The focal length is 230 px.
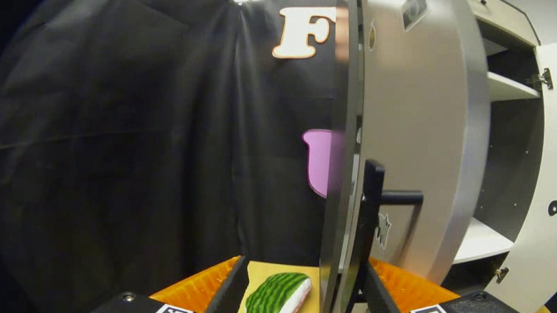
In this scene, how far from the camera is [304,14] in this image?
792 millimetres

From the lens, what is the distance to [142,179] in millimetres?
607

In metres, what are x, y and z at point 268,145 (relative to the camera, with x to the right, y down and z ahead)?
(-0.041, -0.047, 0.885)

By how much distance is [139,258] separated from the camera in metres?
0.563

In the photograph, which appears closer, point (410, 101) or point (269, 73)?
point (410, 101)

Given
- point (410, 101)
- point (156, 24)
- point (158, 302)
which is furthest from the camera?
point (156, 24)

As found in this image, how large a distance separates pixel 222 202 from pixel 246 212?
0.130 m

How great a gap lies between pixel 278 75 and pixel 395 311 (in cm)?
90.0

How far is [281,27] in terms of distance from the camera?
0.822 metres

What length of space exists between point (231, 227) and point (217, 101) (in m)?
0.588

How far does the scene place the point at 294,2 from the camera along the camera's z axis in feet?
2.616

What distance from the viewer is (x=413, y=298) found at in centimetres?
7.1

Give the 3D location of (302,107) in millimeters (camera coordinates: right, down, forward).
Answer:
(90, -215, 841)

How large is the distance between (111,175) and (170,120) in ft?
0.990

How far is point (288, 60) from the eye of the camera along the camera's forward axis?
830 millimetres

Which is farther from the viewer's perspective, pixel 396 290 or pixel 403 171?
pixel 403 171

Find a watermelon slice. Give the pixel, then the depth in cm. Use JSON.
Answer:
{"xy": [277, 301], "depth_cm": 40.1}

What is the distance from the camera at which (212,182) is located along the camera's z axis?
839 mm
